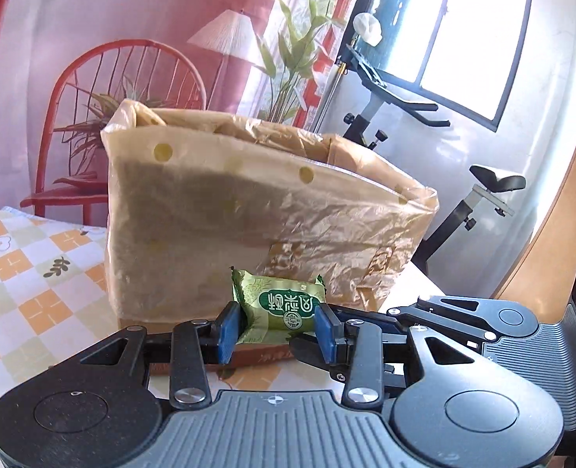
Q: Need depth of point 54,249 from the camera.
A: 32.2 cm
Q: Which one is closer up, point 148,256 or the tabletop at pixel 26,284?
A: Point 148,256
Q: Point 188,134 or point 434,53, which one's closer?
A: Point 188,134
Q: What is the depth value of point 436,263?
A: 129.2 cm
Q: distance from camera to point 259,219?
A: 18.7 cm
